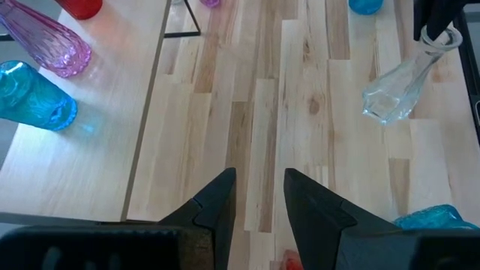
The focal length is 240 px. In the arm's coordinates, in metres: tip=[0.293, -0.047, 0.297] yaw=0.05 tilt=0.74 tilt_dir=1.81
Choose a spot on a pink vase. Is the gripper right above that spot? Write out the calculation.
Pink vase: at (52, 43)
Going straight down, the gripper lands at: (281, 218)
Error right in the picture ≈ -0.291 m
Error up in the picture ≈ 0.220 m
Picture right, in the arm's axes = (cos(yaw), sin(yaw)) = (cos(0.05), sin(0.05)) = (0.999, 0.050)
Picture up, in the arm's axes = (-sin(yaw), cos(yaw)) = (-0.050, 0.999)
Move = error right × picture right + error up × picture up = -0.291 × (0.999, 0.050) + 0.220 × (-0.050, 0.999) = (-0.302, 0.205) m
Goal = tip + move = (0.293, -0.047) + (-0.302, 0.205) = (-0.009, 0.158) m
Distance to move = √((-0.302)² + 0.205²) = 0.365 m
Lined up (within 0.02 m)? 0.365 ≥ 0.02, so no
